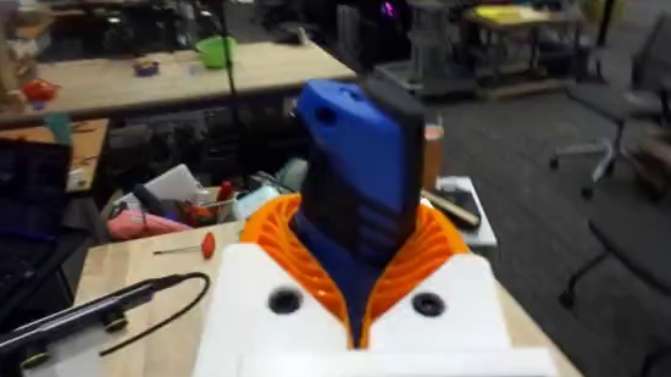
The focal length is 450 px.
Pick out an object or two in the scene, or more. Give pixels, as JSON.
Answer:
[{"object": "blue screwdriver", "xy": [354, 154]}]

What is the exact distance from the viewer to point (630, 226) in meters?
1.761

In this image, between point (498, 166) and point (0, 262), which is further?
point (498, 166)

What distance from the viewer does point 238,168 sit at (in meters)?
2.765

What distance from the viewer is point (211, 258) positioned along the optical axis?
0.920m

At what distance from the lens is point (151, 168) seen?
115.72 inches

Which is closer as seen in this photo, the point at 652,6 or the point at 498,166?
the point at 498,166

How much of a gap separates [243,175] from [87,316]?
235.3 cm

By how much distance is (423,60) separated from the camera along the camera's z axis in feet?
15.126

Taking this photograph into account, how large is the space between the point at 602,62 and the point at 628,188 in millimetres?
2624

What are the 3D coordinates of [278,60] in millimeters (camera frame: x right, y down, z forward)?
(-353, -800, 2778)

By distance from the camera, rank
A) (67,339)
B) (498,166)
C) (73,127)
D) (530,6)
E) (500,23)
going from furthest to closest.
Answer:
(530,6)
(500,23)
(498,166)
(73,127)
(67,339)

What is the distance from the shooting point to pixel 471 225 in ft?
4.576

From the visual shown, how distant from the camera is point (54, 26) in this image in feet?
15.304

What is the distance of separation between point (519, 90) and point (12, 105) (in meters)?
4.211

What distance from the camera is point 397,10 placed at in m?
5.372

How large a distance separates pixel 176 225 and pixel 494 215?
213.8 centimetres

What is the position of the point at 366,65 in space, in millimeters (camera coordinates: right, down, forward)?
(384, -1522, 5482)
